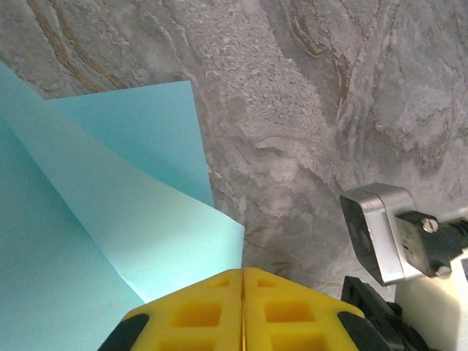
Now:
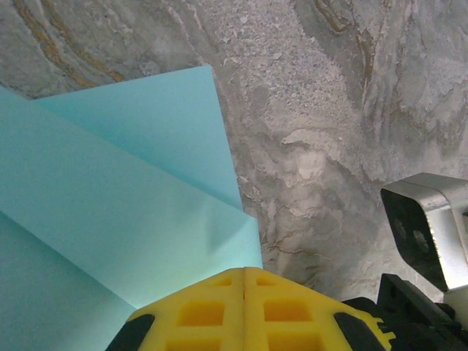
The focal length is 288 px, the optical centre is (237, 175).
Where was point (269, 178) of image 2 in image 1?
[242, 177]
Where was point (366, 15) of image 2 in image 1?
[344, 43]
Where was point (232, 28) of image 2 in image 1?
[215, 46]
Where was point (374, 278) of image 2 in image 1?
[341, 281]
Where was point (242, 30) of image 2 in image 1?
[224, 48]
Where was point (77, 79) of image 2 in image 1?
[80, 78]
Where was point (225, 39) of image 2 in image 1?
[208, 55]
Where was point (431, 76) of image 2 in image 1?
[409, 101]
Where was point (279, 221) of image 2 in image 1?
[249, 216]
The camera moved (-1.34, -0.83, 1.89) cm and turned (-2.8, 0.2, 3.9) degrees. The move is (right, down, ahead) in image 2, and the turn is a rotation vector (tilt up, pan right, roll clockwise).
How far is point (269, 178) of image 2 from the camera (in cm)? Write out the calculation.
In image 1: (242, 177)
Lens distortion: small
Corrected for the turn = (242, 177) rotated by (2.8, -0.2, -3.9) degrees = (241, 163)
Disparity in x = 241 - 269 = -28 px
Pixels from centre = 241 - 237 = 4 px
Depth = (focal length · move right - pixels from centre · move ahead) / disparity = (288 · (-1.34) - 4 · 1.89) / (-28) = (-385.92 - 7.56) / (-28) = -393.48 / (-28) = 14.1 cm
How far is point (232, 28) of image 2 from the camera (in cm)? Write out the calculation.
In image 1: (215, 46)
Lens distortion: small
Corrected for the turn = (215, 46) rotated by (2.8, -0.2, -3.9) degrees = (204, 31)
Disparity in x = 204 - 232 = -28 px
Pixels from centre = 204 - 237 = -33 px
Depth = (focal length · move right - pixels from centre · move ahead) / disparity = (288 · (-1.34) - (-33) · 1.89) / (-28) = (-385.92 - (-62.37)) / (-28) = -323.55 / (-28) = 11.6 cm
